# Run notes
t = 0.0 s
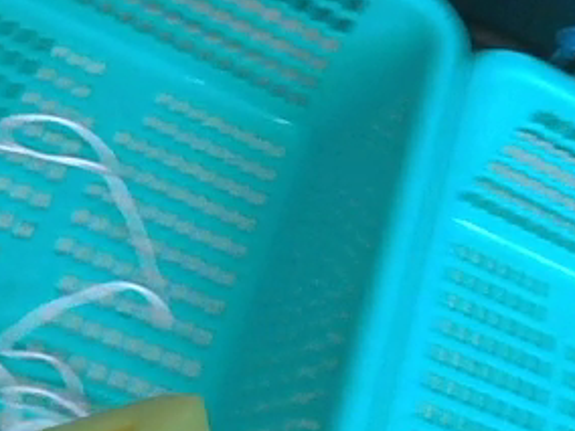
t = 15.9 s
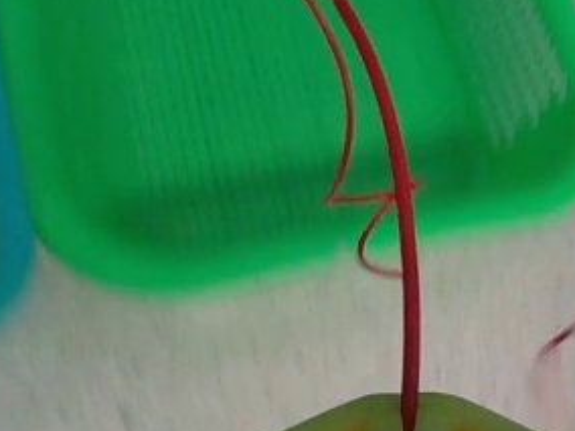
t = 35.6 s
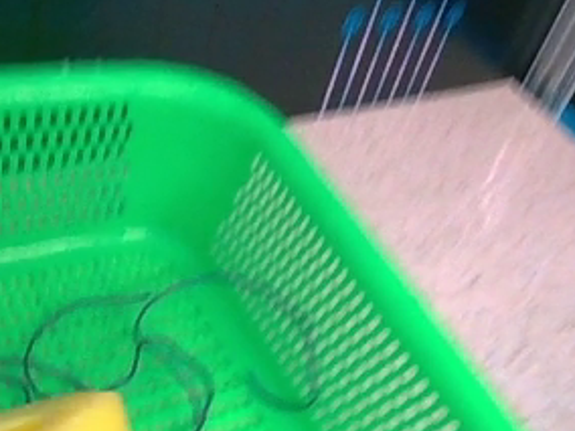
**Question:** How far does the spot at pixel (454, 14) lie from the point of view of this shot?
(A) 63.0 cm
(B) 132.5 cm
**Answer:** A

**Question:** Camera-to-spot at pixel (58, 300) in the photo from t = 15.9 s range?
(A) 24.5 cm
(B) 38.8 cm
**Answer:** B

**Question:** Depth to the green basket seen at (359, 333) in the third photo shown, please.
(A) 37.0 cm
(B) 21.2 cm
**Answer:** A

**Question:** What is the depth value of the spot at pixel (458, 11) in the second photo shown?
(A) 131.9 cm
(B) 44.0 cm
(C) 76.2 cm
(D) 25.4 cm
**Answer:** B

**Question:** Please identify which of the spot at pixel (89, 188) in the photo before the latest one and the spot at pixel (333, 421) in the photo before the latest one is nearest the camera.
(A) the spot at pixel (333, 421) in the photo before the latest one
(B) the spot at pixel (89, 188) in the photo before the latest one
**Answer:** A

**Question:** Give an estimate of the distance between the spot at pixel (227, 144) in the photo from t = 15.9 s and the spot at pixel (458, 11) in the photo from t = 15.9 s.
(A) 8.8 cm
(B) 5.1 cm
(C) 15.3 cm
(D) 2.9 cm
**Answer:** C

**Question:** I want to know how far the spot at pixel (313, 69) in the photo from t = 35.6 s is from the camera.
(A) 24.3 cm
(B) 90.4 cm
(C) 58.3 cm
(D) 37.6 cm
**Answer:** C

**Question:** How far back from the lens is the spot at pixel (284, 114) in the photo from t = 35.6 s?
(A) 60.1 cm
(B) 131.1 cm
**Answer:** A

